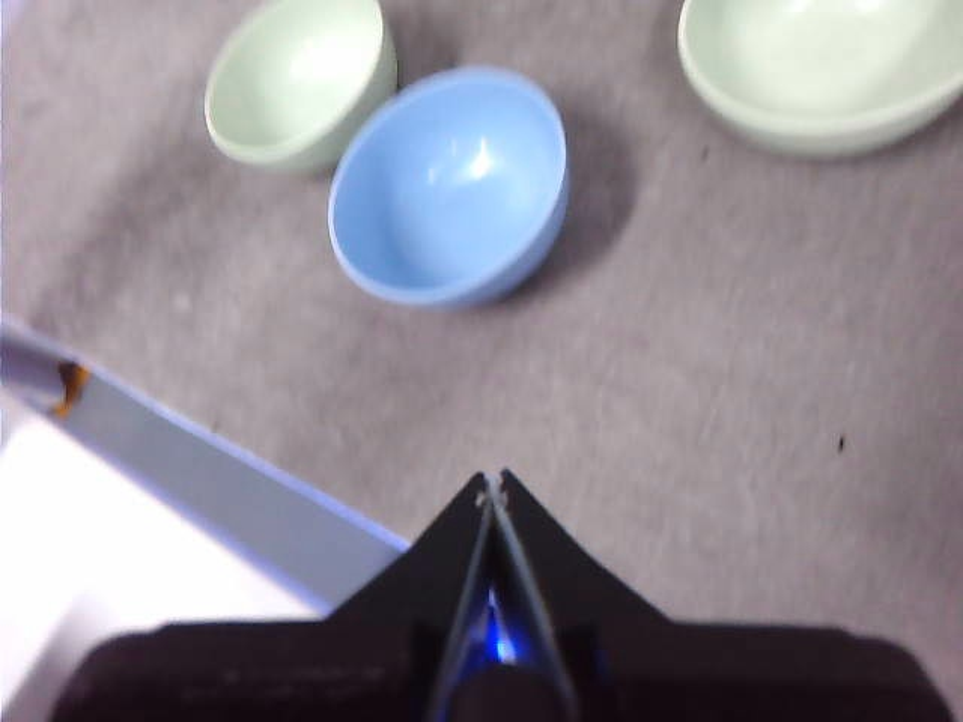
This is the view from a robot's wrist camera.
Distance of the blue bowl near (449, 191) from the lens (mm)? A rough figure will do.
Answer:
Close to 415 mm.
Give the lateral move that would center the gripper on the top green bowl near (309, 66). Use mm. A rough figure will do.
Answer:
That's 131 mm to the left.
fingertips to the top green bowl near (309, 66), forward component along the gripper's axis only (mm)? A rough figure will do.
Answer:
415 mm in the pointing direction.
Horizontal and vertical move so the jaws point at the blue bowl near (449, 191) (mm)? A rough figure will do.
Answer:
The offset is 26 mm to the left and 18 mm up.
For alignment with the top green bowl near (309, 66), how much vertical motion in the tool frame does the gripper need (mm)? A rough figure will do.
Answer:
That's 91 mm up, gripper frame.
